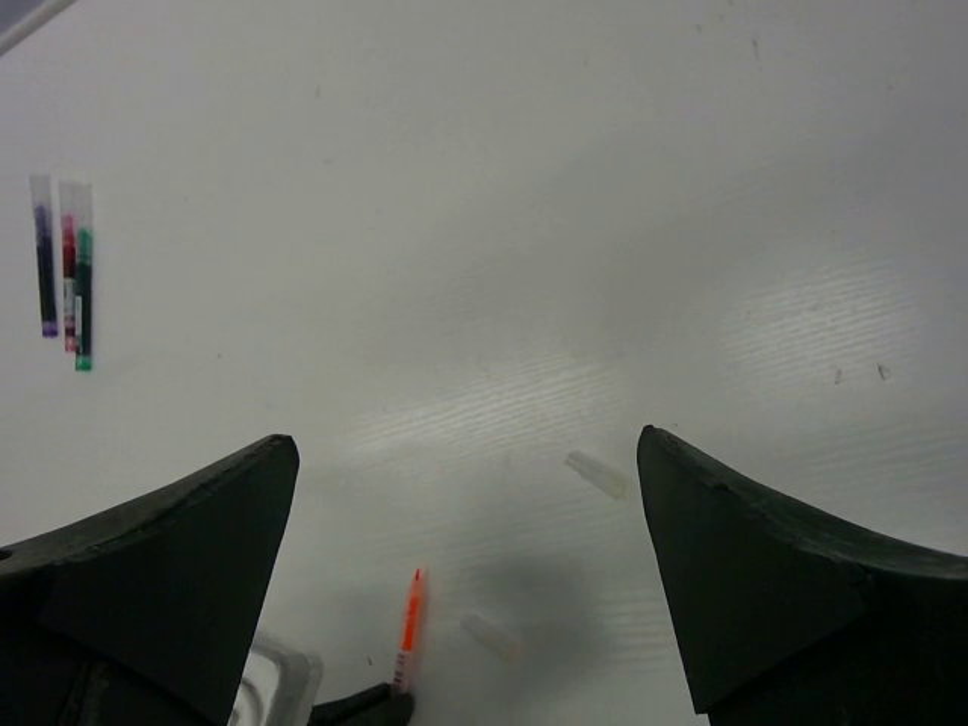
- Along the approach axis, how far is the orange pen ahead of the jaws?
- 6 mm
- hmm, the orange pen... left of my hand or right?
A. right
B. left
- B. left
